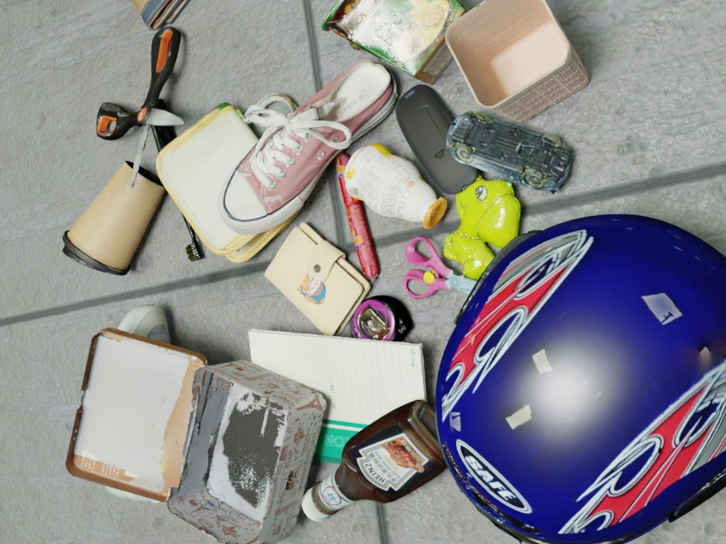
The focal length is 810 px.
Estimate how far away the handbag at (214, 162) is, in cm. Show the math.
Opposite edges: (187, 127), (266, 245)
Actual span across the line of sight ~ 16.4 cm
Span in the image = sqrt((266 - 187)**2 + (245 - 127)**2) = 142 px
Distance = focal length * actual span / span in the image = 810 * 16.4 / 142 = 93.5 cm
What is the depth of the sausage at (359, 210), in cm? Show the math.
Opposite edges: (339, 154), (374, 281)
Actual span across the line of sight ~ 14.4 cm
Span in the image = sqrt((374 - 339)**2 + (281 - 154)**2) = 132 px
Distance = focal length * actual span / span in the image = 810 * 14.4 / 132 = 88.4 cm
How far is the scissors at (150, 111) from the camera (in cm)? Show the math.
Opposite edges: (180, 32), (100, 138)
Actual span across the line of sight ~ 16.4 cm
Span in the image = sqrt((180 - 100)**2 + (138 - 32)**2) = 133 px
Distance = focal length * actual span / span in the image = 810 * 16.4 / 133 = 99.9 cm
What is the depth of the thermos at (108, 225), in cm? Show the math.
Opposite edges: (142, 167), (93, 269)
Actual span across the line of sight ~ 14.1 cm
Span in the image = sqrt((142 - 93)**2 + (269 - 167)**2) = 113 px
Distance = focal length * actual span / span in the image = 810 * 14.1 / 113 = 101.1 cm
